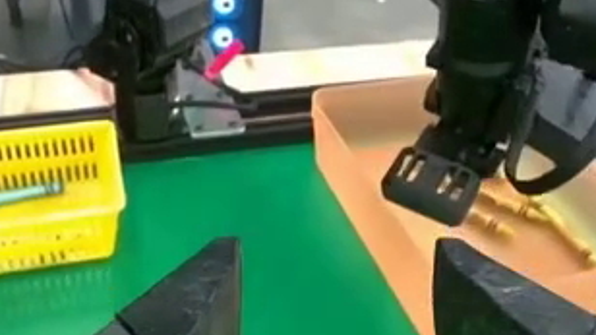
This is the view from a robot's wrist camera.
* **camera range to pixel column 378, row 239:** 18.4 in.
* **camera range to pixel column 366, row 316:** 17.2 in.
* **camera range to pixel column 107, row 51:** 20.2 in.
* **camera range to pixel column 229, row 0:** 74.7 in.
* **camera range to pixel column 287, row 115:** 24.1 in.
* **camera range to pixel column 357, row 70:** 28.8 in.
